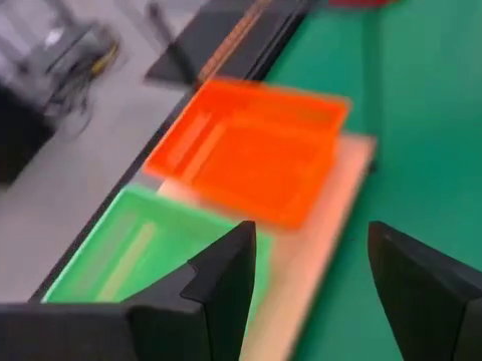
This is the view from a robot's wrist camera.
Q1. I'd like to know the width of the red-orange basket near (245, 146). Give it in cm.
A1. 14.8 cm

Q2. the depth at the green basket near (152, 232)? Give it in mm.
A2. 304 mm

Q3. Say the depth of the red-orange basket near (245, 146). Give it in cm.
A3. 33.7 cm

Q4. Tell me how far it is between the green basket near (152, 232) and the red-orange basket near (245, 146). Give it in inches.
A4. 4.8 in

